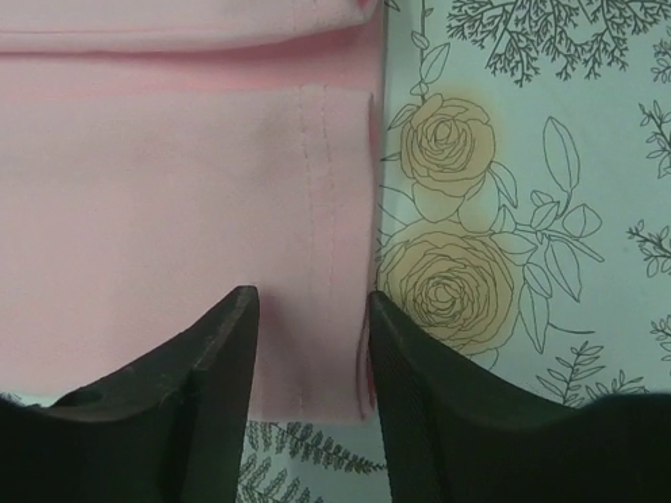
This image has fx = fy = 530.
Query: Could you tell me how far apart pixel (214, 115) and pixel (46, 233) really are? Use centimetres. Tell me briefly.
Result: Somewhere around 6.5 centimetres.
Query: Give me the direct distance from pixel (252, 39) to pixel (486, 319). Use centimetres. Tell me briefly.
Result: Just about 10.3 centimetres.
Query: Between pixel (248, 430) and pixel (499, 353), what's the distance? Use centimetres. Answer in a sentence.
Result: It's about 7.8 centimetres.
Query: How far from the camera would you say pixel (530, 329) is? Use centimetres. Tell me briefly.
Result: Roughly 15.0 centimetres from the viewpoint.
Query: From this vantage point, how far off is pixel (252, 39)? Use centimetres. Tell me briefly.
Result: Depth: 14.9 centimetres.
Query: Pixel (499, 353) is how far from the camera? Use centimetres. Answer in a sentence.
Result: That's 15.1 centimetres.
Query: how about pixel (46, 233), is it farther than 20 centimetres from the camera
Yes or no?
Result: No
